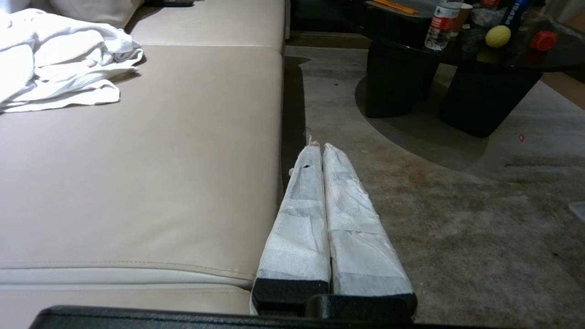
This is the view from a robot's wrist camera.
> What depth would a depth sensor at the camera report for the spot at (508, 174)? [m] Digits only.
1.152
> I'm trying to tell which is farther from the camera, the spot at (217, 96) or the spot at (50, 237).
spot at (217, 96)
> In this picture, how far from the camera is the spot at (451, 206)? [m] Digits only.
1.012
